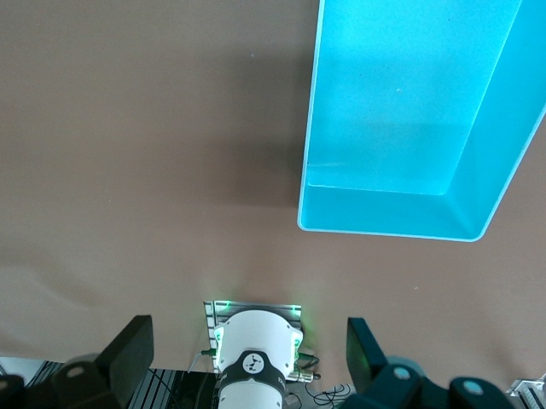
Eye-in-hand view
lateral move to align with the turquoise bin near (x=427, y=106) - 21.4 cm to the right
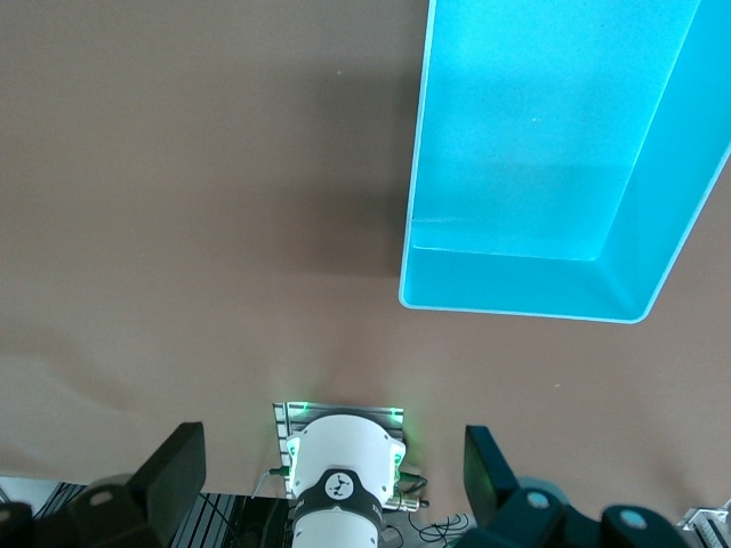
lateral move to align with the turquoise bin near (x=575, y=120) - 21.1 cm to the right
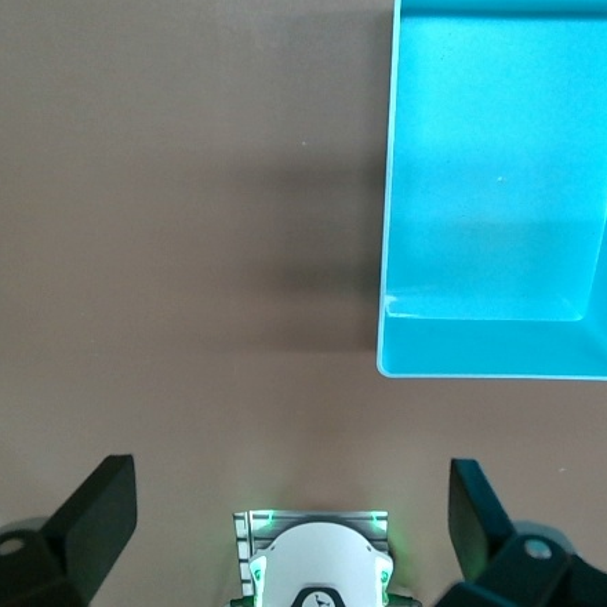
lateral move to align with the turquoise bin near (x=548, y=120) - 21.3 cm to the right
